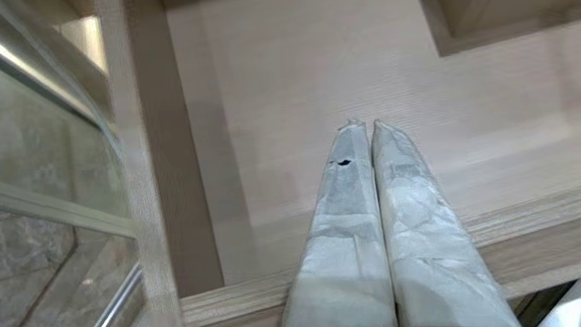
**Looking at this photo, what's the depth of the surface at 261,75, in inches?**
16.7 in from the camera.

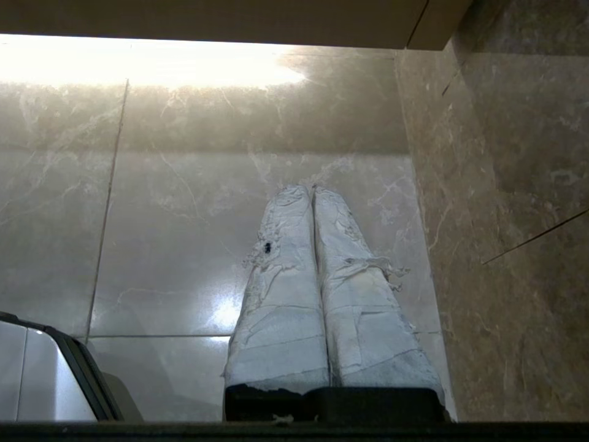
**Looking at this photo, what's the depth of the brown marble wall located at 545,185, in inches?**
17.1 in from the camera.

